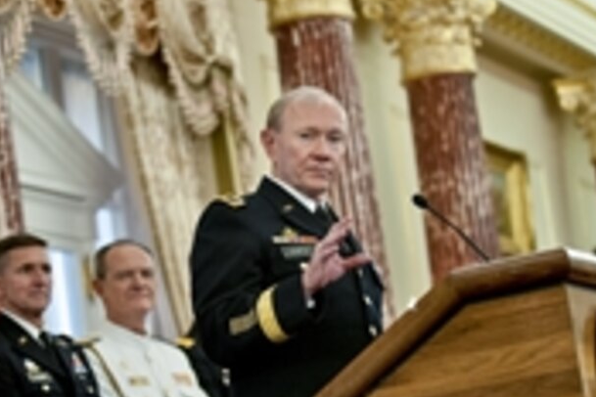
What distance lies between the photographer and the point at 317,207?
8.40 meters

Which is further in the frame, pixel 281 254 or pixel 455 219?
pixel 455 219

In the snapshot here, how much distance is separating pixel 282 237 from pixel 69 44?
1117 cm

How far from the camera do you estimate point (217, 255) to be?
812cm

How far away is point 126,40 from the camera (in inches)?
727

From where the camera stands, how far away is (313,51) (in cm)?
2018

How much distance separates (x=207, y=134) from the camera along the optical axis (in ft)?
65.2

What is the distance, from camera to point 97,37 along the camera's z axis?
18490mm

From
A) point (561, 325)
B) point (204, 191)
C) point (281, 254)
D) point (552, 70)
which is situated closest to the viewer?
point (561, 325)

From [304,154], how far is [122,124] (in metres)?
10.7

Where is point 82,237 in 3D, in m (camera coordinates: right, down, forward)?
(-1.17, 0.21, 19.41)

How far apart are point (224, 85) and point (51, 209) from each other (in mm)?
1431

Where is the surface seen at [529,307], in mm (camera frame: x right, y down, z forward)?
(450, 212, 6952)

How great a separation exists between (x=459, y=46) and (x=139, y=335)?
11.8 metres

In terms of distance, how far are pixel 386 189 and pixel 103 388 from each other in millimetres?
13160

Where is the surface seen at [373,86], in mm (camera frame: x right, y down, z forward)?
(526, -783, 25027)

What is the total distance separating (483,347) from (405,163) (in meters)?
18.2

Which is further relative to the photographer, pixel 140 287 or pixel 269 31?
pixel 269 31

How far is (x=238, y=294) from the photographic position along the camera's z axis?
7923 millimetres

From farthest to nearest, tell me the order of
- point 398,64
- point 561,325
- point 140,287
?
point 398,64 → point 140,287 → point 561,325

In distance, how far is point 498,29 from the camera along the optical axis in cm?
2754

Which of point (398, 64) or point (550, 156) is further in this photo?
point (550, 156)

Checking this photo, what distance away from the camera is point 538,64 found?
97.6 ft
